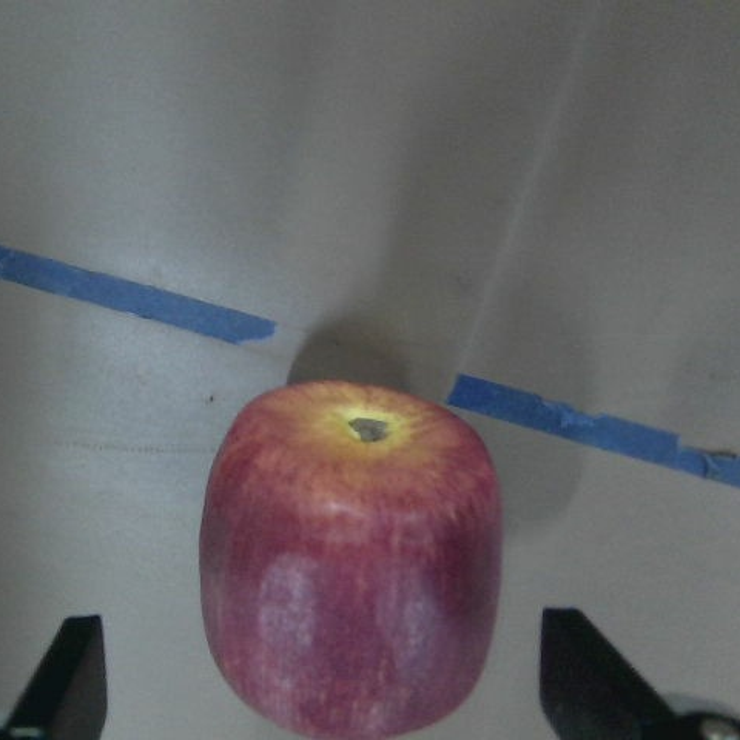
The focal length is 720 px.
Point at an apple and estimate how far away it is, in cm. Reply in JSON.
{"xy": [352, 557], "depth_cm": 14.2}
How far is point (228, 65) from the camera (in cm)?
17.4
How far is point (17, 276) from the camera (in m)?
0.209
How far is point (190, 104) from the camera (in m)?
0.179
